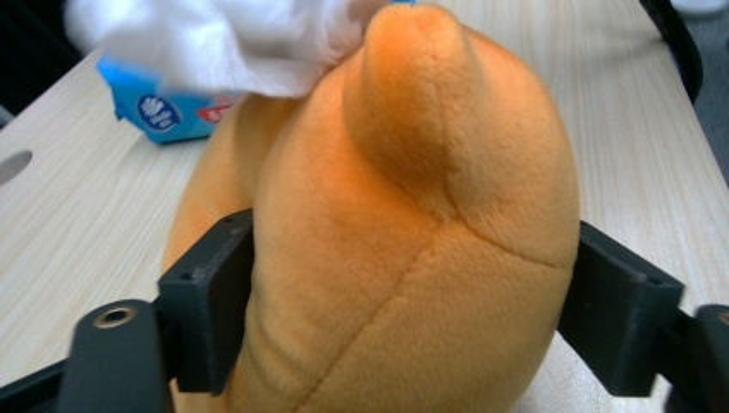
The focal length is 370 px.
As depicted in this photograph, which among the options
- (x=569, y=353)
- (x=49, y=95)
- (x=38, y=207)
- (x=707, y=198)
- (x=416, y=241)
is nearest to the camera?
(x=416, y=241)

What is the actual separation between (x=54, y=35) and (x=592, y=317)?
1737 mm

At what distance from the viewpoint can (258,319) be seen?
6.9 cm

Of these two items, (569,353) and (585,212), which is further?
(585,212)

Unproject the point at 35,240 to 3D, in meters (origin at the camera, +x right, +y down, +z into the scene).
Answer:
(-0.230, 0.024, 0.259)

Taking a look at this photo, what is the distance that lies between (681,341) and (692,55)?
0.226 meters

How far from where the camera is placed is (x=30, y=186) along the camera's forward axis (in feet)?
1.009

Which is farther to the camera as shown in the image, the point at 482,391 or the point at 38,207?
the point at 38,207

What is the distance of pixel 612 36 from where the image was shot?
0.232m

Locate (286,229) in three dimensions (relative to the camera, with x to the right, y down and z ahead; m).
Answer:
(-0.013, 0.004, 0.062)

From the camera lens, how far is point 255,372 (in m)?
0.069

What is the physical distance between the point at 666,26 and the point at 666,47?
0.039 feet

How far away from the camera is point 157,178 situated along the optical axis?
0.875 ft

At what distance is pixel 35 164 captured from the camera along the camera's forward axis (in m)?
0.330

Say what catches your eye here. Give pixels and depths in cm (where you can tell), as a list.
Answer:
- wipe (224, 38)
- plush toy (404, 241): 5.6 cm

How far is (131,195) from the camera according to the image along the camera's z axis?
10.29 inches

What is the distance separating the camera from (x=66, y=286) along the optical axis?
222mm

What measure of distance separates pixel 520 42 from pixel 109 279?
302 millimetres
